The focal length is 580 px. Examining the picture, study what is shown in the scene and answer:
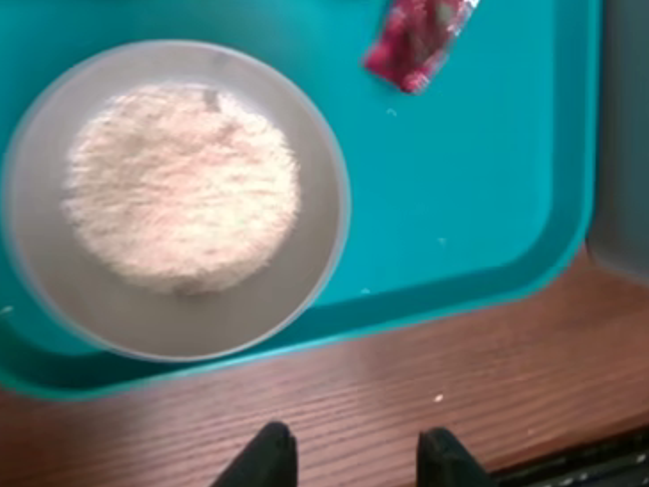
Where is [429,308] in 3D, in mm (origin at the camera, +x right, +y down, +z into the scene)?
(53, 33, 290)

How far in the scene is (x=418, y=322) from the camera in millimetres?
311

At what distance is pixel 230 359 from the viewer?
10.42 inches

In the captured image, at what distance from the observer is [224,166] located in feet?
0.81

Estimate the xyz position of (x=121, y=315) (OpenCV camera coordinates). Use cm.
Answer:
(-8.0, 2.9, 23.5)

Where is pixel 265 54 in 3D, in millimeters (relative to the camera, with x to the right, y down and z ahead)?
(-25, -81, 250)

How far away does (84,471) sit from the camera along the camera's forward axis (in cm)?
28.8

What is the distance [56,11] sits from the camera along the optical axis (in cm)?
22.9

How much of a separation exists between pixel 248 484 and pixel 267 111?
19.4cm

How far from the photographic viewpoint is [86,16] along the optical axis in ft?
0.76

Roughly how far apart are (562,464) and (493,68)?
25.2 cm

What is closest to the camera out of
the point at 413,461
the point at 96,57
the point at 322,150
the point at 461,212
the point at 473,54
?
the point at 96,57

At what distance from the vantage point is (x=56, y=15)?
230 millimetres

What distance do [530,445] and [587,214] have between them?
0.514ft

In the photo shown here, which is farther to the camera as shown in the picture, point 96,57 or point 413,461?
point 413,461

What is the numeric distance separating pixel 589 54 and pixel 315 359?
0.20 metres

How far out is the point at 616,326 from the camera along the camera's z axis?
1.136ft

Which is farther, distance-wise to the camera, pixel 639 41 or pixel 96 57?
pixel 639 41

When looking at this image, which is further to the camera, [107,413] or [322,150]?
[107,413]

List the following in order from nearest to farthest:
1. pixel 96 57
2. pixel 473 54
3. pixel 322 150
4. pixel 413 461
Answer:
pixel 96 57 → pixel 322 150 → pixel 473 54 → pixel 413 461

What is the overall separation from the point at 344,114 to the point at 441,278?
10.1 centimetres

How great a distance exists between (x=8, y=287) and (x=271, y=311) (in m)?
0.11

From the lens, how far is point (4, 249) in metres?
0.25
